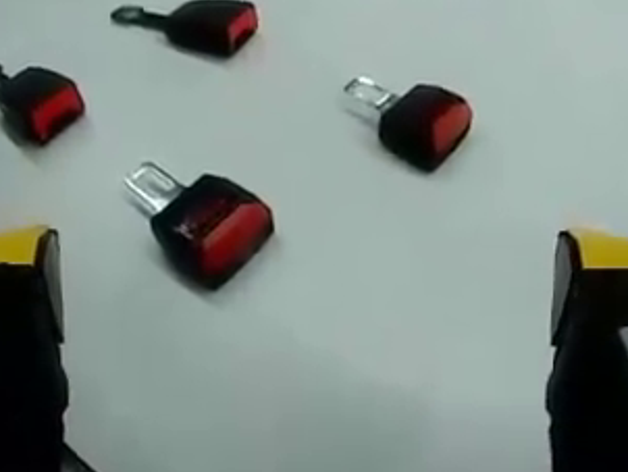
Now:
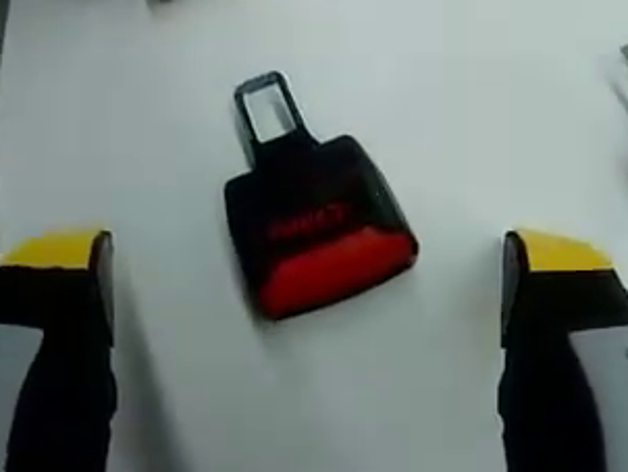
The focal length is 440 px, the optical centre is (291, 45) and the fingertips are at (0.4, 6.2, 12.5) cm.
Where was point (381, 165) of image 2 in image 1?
[231, 179]
